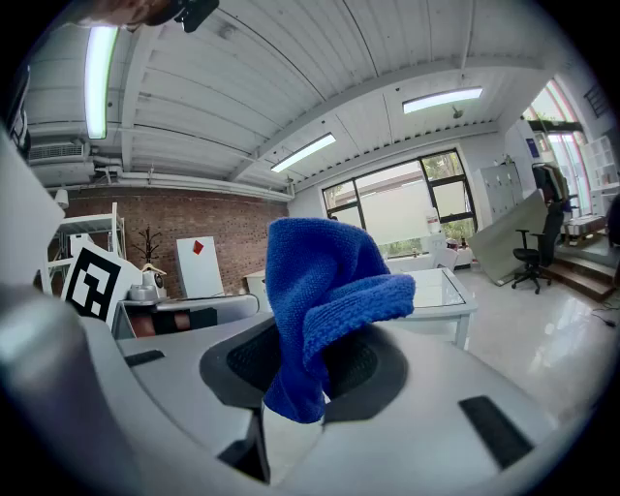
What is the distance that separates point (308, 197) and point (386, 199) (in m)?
2.042

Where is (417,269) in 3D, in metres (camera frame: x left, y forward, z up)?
(-2.339, 2.712, -0.559)

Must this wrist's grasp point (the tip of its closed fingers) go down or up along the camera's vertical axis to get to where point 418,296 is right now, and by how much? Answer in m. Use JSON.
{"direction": "down", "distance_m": 0.214}

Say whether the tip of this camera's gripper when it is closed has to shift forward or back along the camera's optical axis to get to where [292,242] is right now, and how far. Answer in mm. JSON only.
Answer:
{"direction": "back", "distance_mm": 29}

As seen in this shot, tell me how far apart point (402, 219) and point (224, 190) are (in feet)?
12.888

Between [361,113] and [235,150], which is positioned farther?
[235,150]

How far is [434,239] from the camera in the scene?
224.7 centimetres

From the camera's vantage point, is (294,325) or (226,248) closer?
(294,325)

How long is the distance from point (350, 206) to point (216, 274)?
131.17 inches

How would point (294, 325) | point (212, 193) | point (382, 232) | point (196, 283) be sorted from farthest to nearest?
point (382, 232) → point (212, 193) → point (196, 283) → point (294, 325)

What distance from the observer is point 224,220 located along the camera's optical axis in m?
2.702

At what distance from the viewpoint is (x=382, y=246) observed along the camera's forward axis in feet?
11.167

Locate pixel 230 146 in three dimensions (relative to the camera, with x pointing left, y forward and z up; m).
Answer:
(1.265, 1.937, 1.568)

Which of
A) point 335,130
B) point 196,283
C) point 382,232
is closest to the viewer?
point 196,283

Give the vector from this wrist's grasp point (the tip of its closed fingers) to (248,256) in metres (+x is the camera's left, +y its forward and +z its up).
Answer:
(1.311, 2.959, -0.217)

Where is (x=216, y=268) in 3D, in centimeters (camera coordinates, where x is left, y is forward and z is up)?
(134.5, 191.8, -36.4)

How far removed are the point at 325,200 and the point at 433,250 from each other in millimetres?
2929

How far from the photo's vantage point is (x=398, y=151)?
2.530m

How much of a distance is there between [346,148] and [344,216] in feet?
5.589

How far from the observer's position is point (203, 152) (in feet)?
6.007

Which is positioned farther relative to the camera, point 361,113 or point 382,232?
point 382,232

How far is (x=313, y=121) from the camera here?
5.158 ft

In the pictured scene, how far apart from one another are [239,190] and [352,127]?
245.2 cm

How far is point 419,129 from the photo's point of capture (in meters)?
1.993

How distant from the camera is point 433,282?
0.703m

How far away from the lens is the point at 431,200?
102.98 inches

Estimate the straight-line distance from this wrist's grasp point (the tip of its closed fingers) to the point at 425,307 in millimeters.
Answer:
665
